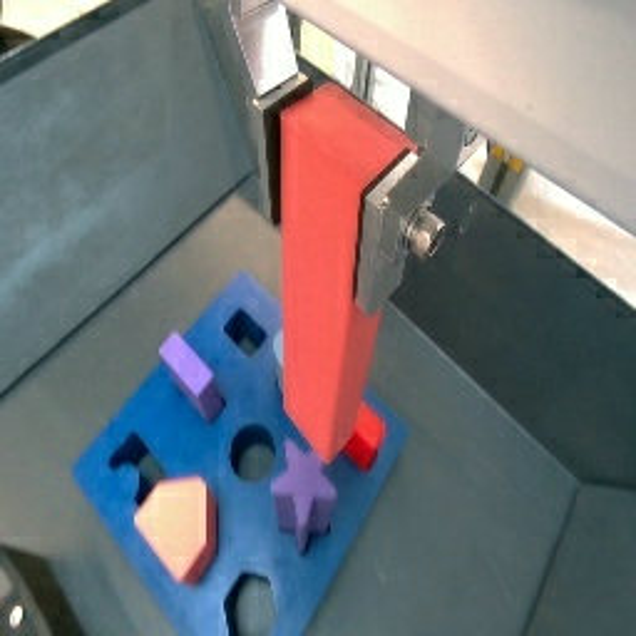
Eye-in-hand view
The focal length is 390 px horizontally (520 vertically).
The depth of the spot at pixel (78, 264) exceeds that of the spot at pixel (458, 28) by 39 centimeters.
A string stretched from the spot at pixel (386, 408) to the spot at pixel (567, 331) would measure 18 centimeters.
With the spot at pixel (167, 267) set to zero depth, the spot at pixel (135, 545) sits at -18 centimeters.
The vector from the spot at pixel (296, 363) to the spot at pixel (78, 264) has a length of 38 centimeters.
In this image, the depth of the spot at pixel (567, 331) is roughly 36 centimeters.
